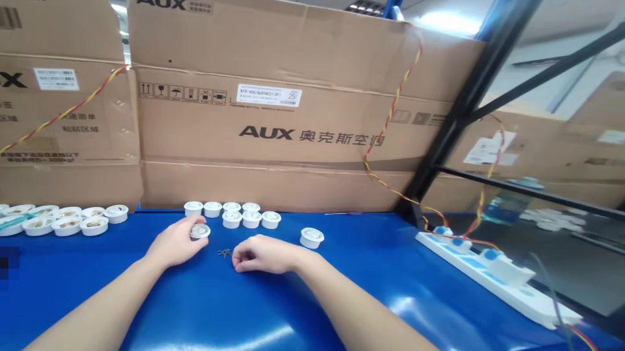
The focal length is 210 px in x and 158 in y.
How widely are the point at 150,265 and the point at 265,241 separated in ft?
0.628

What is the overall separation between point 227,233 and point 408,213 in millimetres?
576

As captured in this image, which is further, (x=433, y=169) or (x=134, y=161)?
(x=433, y=169)

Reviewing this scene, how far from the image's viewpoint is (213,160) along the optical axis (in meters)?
0.474

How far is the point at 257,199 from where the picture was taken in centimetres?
58.6

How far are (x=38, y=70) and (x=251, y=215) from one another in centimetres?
58.6

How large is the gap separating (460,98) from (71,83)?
903 millimetres

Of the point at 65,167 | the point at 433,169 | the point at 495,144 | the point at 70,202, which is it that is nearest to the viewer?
the point at 65,167

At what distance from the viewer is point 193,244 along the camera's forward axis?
1.127 ft

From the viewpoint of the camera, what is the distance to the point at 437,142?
724 mm

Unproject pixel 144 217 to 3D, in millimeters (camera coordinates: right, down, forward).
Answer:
(-419, 149, 433)

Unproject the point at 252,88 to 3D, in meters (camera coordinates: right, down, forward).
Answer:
(-0.123, -0.247, 0.406)

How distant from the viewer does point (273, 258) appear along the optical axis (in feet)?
1.140

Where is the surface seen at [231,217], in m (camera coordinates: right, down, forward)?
(-0.194, 0.138, 0.481)

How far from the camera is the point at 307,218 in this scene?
27.17 inches

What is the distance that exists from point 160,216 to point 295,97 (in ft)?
1.721

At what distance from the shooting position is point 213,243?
0.421m

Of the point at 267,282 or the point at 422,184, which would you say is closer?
the point at 267,282

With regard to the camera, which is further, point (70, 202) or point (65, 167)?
point (70, 202)

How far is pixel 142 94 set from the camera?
31.8cm

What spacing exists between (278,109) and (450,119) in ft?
1.573

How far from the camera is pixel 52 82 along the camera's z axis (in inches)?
8.85

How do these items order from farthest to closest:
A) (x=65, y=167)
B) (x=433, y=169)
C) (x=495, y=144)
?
(x=495, y=144) → (x=433, y=169) → (x=65, y=167)
